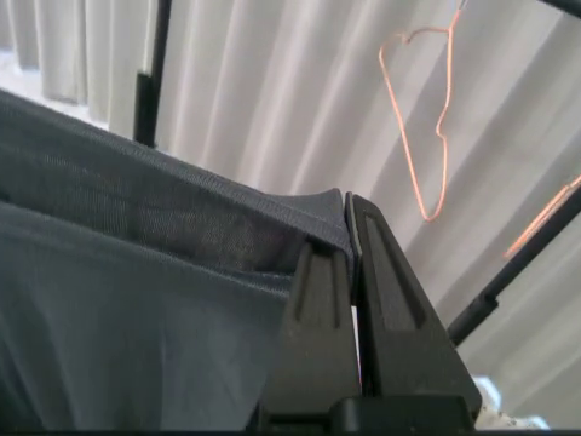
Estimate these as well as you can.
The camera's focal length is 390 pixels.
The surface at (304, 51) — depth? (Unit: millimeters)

1207 mm

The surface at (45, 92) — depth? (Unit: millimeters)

1865 mm

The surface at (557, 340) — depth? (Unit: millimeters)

1127 mm

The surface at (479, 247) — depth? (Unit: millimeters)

1113 mm

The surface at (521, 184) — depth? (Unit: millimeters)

1001 mm

